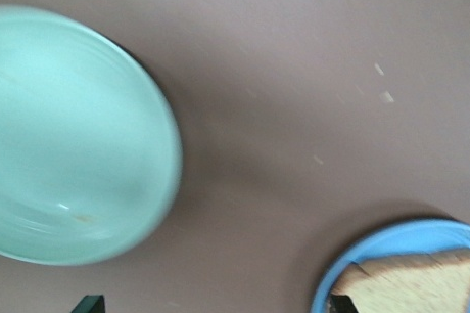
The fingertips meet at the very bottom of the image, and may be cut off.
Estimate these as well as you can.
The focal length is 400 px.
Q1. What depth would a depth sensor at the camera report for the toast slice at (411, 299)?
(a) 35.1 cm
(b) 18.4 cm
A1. (a)

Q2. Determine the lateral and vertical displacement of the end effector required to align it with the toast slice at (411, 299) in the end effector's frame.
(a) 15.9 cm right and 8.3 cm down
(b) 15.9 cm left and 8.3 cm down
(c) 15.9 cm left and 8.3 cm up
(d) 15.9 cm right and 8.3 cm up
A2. (a)

